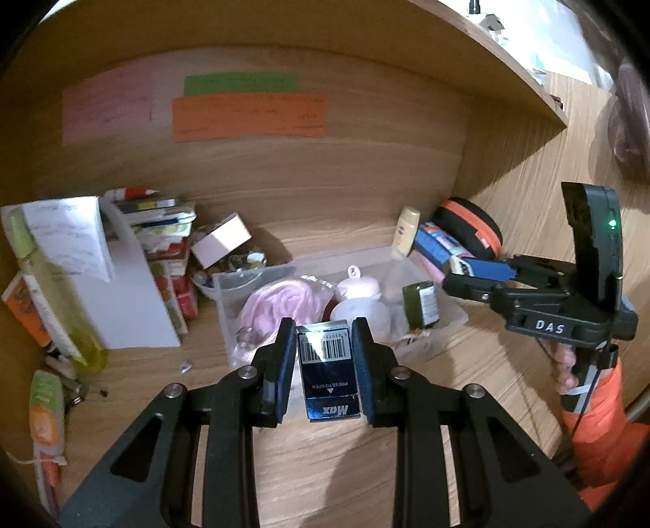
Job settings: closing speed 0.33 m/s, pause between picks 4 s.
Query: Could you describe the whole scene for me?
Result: A wooden shelf or desk nook is cluttered with small items, including a clear plastic bin, papers, a bottle of yellowish liquid and a white box. Black gripper jaws reach in from the bottom around a small dark blue box with a barcode. On the right, a hand in an orange sleeve holds another black gripper device, and coloured paper notes are stuck to the back panel.
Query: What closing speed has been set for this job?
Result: The closing speed is set to 0.33 m/s.
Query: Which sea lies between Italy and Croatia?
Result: The Adriatic Sea
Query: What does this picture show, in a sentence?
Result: It shows a black gripper with a small dark blue box between its jaws in front of a cluttered wooden shelf, with a second hand-held gripper on the right.
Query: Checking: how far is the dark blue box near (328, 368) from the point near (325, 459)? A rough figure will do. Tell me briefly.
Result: approx 15 centimetres
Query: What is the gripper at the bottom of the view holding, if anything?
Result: A small dark blue box with a barcode
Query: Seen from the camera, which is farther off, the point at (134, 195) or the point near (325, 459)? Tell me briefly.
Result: the point at (134, 195)
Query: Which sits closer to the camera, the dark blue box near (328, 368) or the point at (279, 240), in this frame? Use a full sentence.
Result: It looks like the dark blue box near (328, 368) is nearer.
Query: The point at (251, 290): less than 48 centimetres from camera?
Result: Yes.
